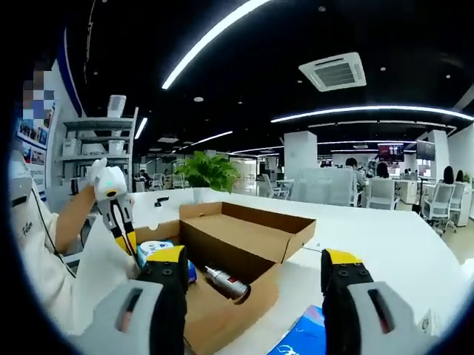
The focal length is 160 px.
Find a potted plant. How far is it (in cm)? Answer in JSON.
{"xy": [203, 170], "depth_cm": 81.5}
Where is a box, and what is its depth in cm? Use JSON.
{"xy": [242, 240], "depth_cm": 27.0}
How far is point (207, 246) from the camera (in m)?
0.286
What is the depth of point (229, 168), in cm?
86.0
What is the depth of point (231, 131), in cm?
508.4
